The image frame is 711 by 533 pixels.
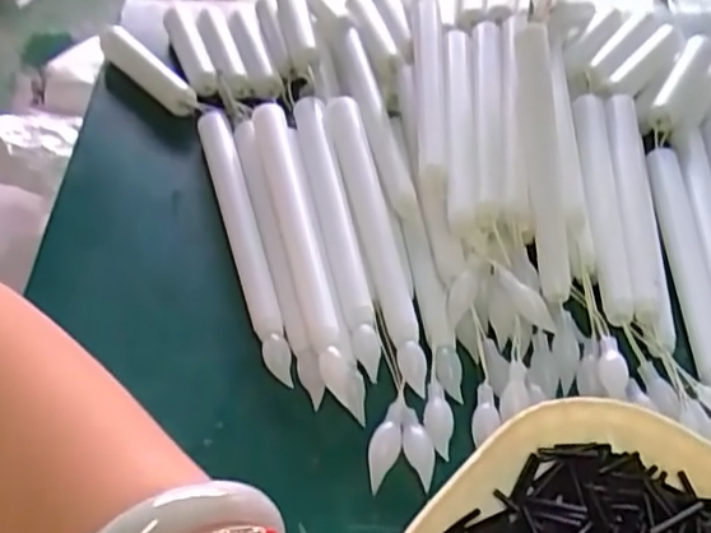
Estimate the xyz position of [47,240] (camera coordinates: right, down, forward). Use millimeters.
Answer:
(-145, -12, 348)

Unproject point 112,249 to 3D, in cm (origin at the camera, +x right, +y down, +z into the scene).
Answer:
(-11.5, -0.8, 35.1)

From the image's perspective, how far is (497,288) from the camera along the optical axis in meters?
0.309

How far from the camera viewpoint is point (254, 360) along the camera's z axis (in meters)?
0.301

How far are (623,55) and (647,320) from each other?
202 mm

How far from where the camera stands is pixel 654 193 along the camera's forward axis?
36.8 cm

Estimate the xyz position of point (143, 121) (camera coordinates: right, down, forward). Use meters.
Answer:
(-0.121, -0.083, 0.422)

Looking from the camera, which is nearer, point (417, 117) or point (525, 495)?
point (525, 495)

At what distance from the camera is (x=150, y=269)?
0.344 meters

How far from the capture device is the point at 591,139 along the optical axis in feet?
1.226

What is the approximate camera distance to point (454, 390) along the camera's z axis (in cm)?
29.0

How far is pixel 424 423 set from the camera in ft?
0.899

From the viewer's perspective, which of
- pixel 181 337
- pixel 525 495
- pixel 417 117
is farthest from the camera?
pixel 417 117

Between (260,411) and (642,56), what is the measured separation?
312 mm

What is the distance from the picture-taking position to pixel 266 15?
512 millimetres

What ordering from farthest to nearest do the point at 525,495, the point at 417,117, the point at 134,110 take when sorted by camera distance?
1. the point at 134,110
2. the point at 417,117
3. the point at 525,495

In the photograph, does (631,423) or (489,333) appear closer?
(631,423)

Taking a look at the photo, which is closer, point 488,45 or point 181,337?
point 181,337

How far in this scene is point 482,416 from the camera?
0.907ft

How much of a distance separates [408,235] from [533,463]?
0.380ft

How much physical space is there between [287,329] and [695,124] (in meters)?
0.262

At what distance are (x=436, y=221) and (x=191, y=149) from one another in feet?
0.499

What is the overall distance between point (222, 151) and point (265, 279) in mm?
96
